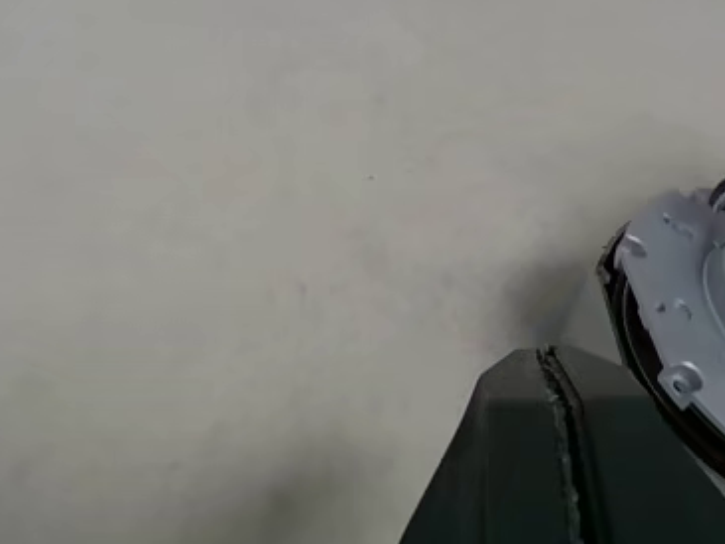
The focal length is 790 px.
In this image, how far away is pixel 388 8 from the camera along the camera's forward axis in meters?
0.301

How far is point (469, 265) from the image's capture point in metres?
0.211

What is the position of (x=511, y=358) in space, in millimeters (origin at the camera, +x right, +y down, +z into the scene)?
(17, 10, 87)

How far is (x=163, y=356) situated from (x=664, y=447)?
0.122m

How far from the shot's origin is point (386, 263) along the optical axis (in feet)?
0.669

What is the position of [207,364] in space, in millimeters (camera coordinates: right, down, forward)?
(-32, 20, 169)

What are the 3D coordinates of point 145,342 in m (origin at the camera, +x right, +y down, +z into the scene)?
(-0.045, 0.015, 0.170)

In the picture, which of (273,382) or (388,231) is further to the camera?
(388,231)

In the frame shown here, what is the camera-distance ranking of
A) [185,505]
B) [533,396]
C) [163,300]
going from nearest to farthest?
1. [533,396]
2. [185,505]
3. [163,300]

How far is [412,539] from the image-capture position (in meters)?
0.063

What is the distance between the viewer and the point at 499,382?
7.8 cm

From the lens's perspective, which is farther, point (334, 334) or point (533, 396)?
point (334, 334)

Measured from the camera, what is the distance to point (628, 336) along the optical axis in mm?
149

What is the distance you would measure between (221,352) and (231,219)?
43 millimetres

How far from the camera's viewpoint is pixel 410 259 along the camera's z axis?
207 millimetres

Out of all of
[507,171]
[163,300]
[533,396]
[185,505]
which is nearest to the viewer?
[533,396]

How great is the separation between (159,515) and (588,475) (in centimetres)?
10.0

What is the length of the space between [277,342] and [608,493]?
122 mm

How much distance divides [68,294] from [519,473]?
0.441 feet

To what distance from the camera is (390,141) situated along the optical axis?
24.3 cm

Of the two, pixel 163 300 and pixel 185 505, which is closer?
pixel 185 505

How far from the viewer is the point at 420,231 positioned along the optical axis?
0.216m

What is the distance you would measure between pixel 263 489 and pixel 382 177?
10.6 centimetres
